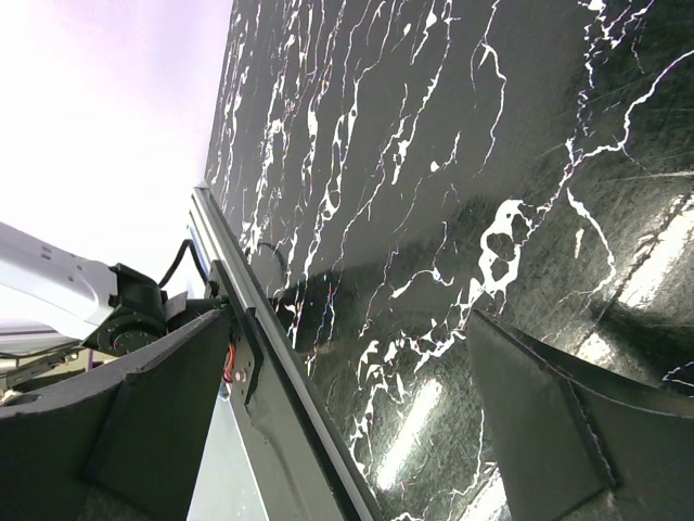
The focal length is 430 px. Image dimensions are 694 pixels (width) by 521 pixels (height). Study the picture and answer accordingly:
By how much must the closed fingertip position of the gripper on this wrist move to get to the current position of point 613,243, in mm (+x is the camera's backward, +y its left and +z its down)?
(-1, -95, -27)

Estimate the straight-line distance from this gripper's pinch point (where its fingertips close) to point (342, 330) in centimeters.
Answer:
15.7

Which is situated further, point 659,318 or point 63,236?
point 63,236

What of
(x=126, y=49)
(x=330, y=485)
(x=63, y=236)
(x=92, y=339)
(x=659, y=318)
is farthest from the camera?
(x=63, y=236)

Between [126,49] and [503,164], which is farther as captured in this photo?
[126,49]

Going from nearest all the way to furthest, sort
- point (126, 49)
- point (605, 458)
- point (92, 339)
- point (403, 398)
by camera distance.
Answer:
point (605, 458) < point (403, 398) < point (92, 339) < point (126, 49)

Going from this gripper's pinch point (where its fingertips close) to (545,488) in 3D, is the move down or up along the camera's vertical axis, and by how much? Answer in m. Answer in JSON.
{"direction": "down", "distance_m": 0.029}

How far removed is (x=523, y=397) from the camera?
103mm

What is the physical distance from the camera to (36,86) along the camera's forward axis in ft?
1.80

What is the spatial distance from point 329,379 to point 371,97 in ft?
0.66

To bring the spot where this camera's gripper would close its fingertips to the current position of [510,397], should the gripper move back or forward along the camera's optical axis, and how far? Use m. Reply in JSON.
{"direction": "back", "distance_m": 0.038}

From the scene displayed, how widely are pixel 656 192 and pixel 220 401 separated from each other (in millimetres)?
522

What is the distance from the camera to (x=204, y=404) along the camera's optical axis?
125 mm

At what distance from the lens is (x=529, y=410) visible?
9.9 cm

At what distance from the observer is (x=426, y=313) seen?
0.23 metres

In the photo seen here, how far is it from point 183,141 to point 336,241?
0.46 metres

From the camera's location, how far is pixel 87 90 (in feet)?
1.88

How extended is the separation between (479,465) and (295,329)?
0.20 meters

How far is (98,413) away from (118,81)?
643 millimetres

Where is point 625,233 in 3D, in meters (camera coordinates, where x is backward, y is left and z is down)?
(-0.146, -0.095, -0.011)

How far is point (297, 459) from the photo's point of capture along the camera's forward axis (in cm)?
35.4

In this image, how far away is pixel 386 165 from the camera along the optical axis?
26.4cm

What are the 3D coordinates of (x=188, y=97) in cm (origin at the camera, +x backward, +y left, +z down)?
(-62.7, 24.3, -25.0)

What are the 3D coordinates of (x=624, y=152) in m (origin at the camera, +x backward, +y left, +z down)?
(-0.147, -0.096, -0.039)

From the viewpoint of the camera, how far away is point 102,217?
67.4cm

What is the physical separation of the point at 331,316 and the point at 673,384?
21.7 cm
